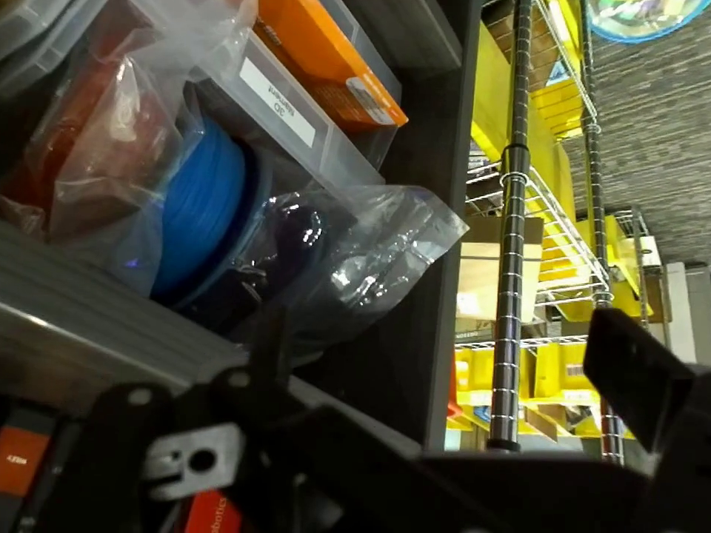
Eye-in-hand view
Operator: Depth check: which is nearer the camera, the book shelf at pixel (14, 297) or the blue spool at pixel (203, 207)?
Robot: book shelf
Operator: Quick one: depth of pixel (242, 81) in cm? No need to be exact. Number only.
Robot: 36
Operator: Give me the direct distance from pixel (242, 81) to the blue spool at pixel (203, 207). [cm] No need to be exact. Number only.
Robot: 9
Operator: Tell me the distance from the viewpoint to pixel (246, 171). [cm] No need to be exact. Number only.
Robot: 43
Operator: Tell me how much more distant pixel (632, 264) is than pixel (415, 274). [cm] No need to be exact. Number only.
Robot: 229
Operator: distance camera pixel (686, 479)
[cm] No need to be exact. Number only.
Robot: 8
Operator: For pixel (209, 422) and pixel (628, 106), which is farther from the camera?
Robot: pixel (628, 106)
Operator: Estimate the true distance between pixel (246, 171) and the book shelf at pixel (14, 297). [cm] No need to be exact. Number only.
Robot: 28
